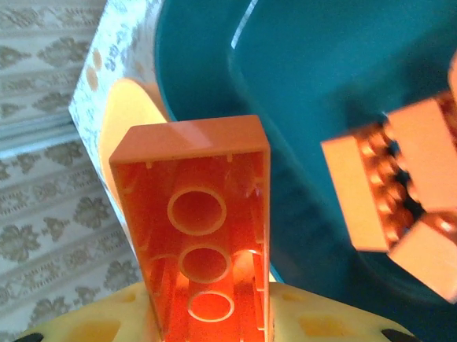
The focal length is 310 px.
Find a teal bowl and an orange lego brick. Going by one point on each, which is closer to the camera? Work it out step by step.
Teal bowl: pixel (318, 61), depth ≈ 18.7 cm
Orange lego brick: pixel (192, 179), depth ≈ 6.7 cm
Depths: 6.7 < 18.7
Closer to the camera: orange lego brick
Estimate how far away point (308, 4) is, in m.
0.178
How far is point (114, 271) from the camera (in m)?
0.605
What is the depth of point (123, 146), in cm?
6.7
